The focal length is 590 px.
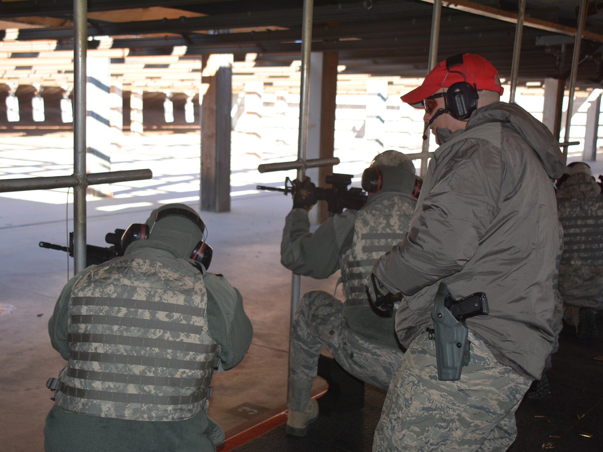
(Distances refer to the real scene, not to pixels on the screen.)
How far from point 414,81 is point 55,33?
380 inches

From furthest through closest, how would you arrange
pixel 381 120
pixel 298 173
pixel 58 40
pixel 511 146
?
pixel 381 120, pixel 58 40, pixel 298 173, pixel 511 146

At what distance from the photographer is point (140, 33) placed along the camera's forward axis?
6.54 meters

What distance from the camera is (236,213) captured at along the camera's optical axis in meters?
8.77

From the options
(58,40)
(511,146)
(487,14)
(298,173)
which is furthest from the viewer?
(58,40)

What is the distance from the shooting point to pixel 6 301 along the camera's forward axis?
451cm

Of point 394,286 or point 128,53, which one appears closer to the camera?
point 394,286

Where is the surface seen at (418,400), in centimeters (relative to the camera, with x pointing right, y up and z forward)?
(32, -48, 164)

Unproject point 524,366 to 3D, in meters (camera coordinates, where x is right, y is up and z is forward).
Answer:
(0.60, -0.38, 1.60)

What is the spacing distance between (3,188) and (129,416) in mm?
743

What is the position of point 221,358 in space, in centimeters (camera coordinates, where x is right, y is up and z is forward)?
(-24, -40, 179)

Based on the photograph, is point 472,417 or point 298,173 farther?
point 298,173

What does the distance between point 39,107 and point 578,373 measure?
647 inches

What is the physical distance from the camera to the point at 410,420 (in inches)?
64.7

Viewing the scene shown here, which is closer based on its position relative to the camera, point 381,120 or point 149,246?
point 149,246

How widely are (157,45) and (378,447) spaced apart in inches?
274

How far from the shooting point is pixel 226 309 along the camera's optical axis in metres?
1.67

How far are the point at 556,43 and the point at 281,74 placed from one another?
22.1 feet

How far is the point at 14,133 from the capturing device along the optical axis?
20277 mm

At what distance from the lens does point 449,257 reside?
148 centimetres

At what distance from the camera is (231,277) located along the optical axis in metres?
5.46

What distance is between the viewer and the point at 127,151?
16524 mm

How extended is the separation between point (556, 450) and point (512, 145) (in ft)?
6.00
